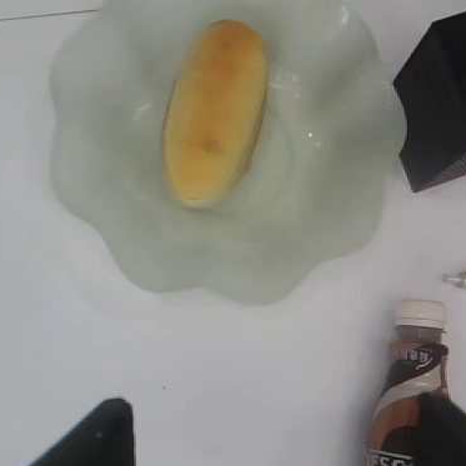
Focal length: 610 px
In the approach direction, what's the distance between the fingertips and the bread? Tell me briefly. 26.8 cm in the pointing direction.
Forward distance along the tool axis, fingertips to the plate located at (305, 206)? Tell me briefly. Approx. 30.9 cm.
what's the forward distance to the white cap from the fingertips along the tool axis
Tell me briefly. 25.2 cm forward.
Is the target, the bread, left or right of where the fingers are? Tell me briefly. Left!
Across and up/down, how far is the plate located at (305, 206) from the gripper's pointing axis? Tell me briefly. The gripper should go 2.5 cm right and 3.1 cm down.
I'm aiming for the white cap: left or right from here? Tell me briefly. I'd say right.
